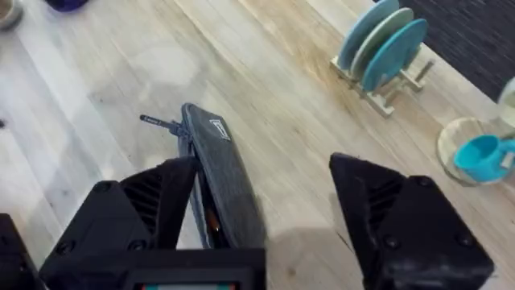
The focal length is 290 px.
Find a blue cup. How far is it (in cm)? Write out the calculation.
Location: (484, 160)
Edge pixels: (481, 182), (486, 135)
Size in the image = sqrt((486 - 481)**2 + (182 - 135)**2) = 47 px
True size ~ 6.0 cm
Depth = focal length * true size / size in the image = 290 * 6.0 / 47 = 37.0 cm
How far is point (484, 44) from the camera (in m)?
1.416
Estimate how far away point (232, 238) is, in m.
0.339
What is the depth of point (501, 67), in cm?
137.5
